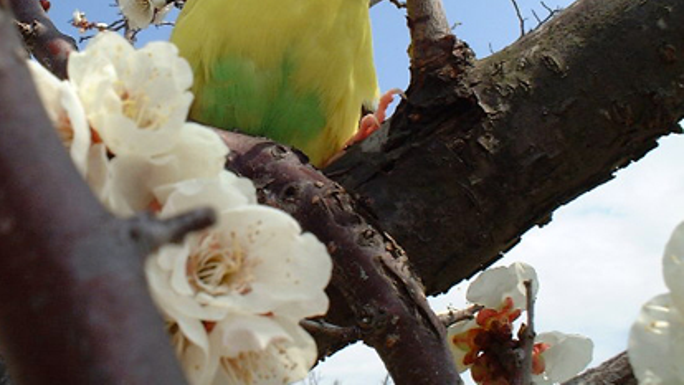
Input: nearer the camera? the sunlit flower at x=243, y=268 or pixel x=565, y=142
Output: The sunlit flower at x=243, y=268.
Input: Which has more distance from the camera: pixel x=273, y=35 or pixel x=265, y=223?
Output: Pixel x=273, y=35.
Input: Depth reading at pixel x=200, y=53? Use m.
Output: About 0.315 metres.
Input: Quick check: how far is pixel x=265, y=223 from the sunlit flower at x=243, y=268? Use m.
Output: About 0.008 metres.
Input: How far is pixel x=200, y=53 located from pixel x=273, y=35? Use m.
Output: About 0.021 metres.
